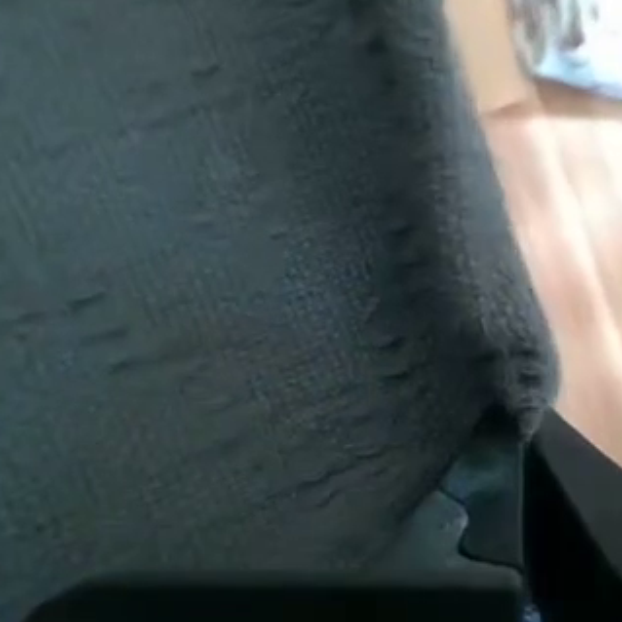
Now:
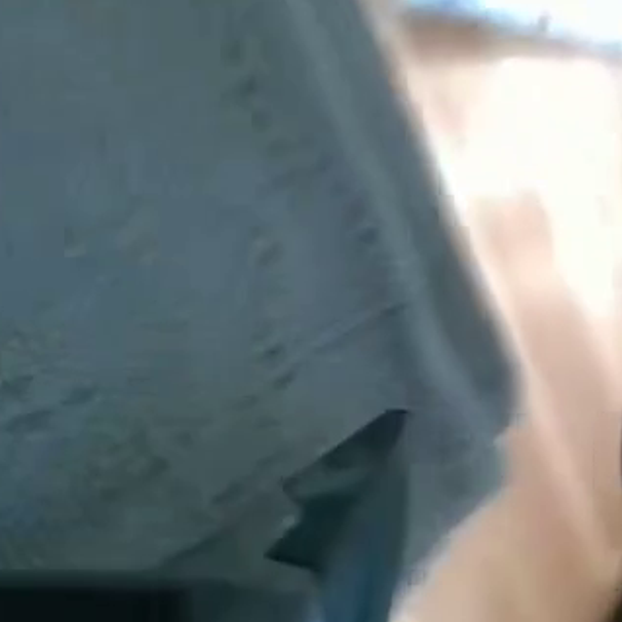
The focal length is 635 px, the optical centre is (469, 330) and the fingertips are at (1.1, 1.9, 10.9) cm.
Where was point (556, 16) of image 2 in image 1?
out of view
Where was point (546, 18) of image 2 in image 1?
out of view
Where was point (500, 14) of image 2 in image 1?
[602, 85]
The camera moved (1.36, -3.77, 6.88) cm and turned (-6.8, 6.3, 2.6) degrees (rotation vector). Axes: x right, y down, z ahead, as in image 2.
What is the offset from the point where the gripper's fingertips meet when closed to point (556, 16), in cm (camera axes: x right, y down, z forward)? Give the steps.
Same point in image 1: out of view, so can't triangulate
Depth ≈ 21.5 cm
Right of the camera = (x − centre x) × depth ÷ focal length = (556 − 469) × 21.5 ÷ 635 = 2.9 cm
Down from the camera = (y − centre y) × depth ÷ focal length = (16 − 330) × 21.5 ÷ 635 = -10.6 cm
From the fingertips = (right, down, depth) − fingertips = (2.9, -10.6, 21.5) − (1.1, 1.9, 10.9) = (1.8, -12.5, 10.6) cm
Would the fingertips close on that exact spot? no
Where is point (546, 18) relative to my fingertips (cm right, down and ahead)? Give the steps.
Same point in image 1: out of view, so can't triangulate
Depth ≈ 21.1 cm
Right of the camera = (x − centre x) × depth ÷ focal length = (546 − 469) × 21.1 ÷ 635 = 2.6 cm
Down from the camera = (y − centre y) × depth ÷ focal length = (18 − 330) × 21.1 ÷ 635 = -10.4 cm
From the fingertips = (right, down, depth) − fingertips = (2.6, -10.4, 21.1) − (1.1, 1.9, 10.9) = (1.5, -12.3, 10.2) cm
Would the fingertips close on that exact spot? no
